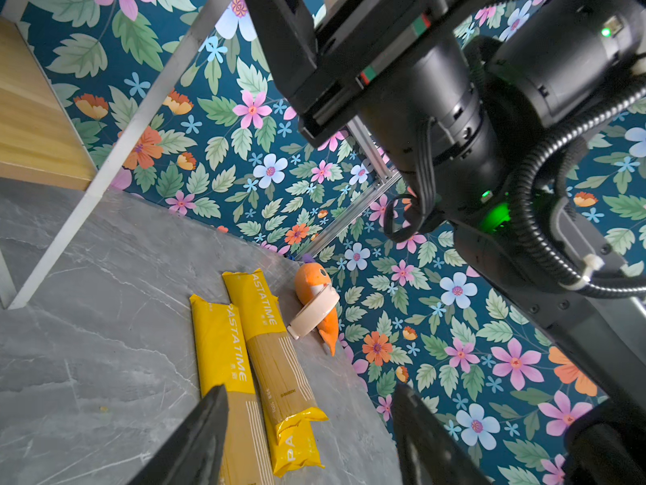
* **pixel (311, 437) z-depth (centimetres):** 40.6
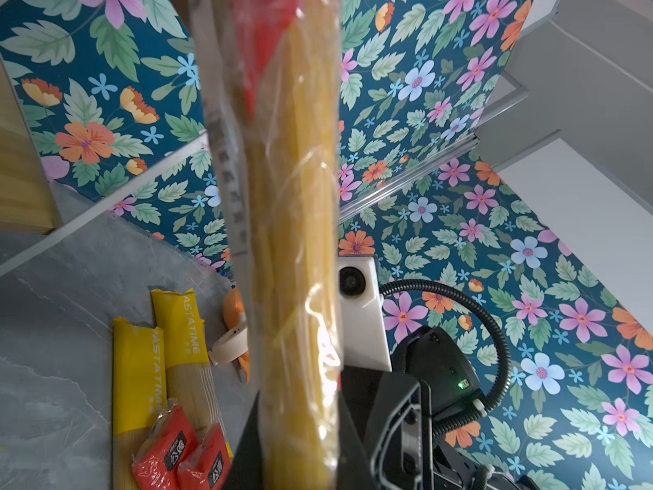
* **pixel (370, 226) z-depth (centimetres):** 94.3
